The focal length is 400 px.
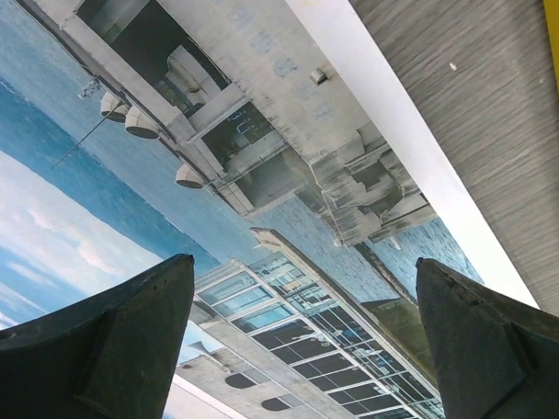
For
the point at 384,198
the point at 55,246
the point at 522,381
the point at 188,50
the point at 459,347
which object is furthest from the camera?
the point at 55,246

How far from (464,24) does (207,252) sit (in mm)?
135

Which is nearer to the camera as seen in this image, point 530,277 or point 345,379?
point 530,277

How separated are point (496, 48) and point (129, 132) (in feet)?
0.41

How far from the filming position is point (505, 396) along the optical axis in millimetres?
79

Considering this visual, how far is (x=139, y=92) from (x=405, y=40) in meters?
0.09

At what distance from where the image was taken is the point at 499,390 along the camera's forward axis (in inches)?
3.19

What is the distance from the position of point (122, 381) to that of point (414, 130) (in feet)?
0.37

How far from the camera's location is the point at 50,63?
0.451 ft

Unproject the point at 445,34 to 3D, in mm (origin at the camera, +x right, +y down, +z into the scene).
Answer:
(49, -52, 113)

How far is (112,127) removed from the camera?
14.9cm

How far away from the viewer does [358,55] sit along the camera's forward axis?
0.12 m

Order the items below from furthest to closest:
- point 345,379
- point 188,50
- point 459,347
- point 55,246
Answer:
point 345,379 → point 55,246 → point 188,50 → point 459,347

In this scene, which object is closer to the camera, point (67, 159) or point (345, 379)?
point (67, 159)

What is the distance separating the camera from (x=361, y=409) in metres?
0.26

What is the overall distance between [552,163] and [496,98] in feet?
0.11

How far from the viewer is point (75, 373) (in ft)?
0.26

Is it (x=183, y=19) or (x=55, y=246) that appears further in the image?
(x=55, y=246)

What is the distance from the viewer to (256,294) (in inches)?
7.86

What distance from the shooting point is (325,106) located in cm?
13.1

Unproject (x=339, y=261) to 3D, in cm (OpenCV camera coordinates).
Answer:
(2.7, 2.3, 17.6)

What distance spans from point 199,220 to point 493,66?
0.12 m

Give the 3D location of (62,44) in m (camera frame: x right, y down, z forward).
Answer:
(-0.069, -0.053, 0.132)
